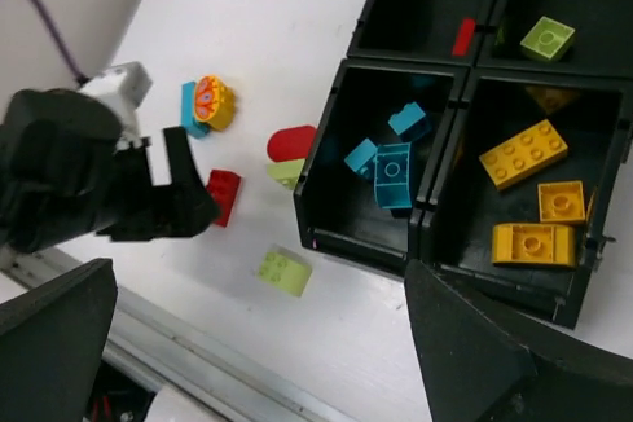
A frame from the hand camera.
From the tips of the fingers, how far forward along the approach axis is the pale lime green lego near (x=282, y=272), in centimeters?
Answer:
Around 19.9cm to go.
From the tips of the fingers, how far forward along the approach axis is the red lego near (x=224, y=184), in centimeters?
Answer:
Around 31.2cm to go.
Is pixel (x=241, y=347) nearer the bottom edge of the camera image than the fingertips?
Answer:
Yes.
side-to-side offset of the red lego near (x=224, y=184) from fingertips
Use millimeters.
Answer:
Just about 57mm to the left.
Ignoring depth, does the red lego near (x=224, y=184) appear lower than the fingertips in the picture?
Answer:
No.
